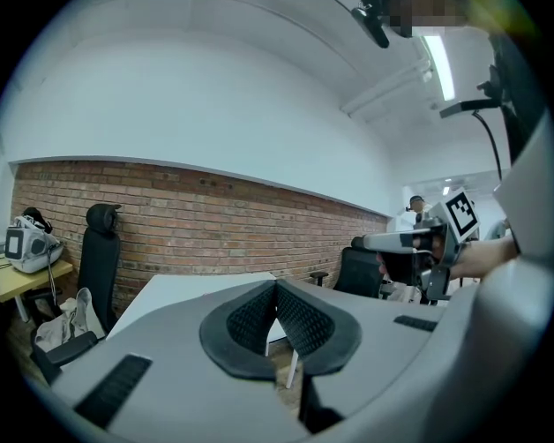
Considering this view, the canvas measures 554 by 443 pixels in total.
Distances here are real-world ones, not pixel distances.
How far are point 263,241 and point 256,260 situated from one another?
151 millimetres

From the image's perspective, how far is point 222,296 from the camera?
0.080 m

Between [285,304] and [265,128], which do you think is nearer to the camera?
[285,304]

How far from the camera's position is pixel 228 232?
2.779 ft

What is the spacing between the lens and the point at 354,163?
141.1 centimetres

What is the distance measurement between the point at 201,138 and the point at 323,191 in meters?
0.988

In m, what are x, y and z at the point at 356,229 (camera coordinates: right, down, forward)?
(1.071, 0.115, 1.634)

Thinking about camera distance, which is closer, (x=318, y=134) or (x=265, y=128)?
(x=265, y=128)

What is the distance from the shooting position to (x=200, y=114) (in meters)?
0.610

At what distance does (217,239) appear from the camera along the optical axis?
813 millimetres

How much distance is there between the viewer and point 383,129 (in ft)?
6.284

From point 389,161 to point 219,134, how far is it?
3374 mm

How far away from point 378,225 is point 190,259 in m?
2.683

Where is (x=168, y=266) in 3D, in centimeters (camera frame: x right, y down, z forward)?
(-65.4, 27.3, 65.7)

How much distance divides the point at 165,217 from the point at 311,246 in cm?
116.2

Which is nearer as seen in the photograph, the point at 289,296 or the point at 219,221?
the point at 289,296

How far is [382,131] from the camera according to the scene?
203.2cm

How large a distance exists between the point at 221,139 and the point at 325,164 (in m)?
0.892

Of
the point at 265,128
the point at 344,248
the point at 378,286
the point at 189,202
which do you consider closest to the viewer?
the point at 189,202

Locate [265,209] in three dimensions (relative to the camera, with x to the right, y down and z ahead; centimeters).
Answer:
(-8.9, -8.9, 98.1)

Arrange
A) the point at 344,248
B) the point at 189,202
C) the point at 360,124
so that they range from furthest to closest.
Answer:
the point at 360,124 → the point at 344,248 → the point at 189,202

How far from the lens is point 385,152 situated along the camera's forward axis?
2208mm

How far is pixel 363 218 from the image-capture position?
5.740ft
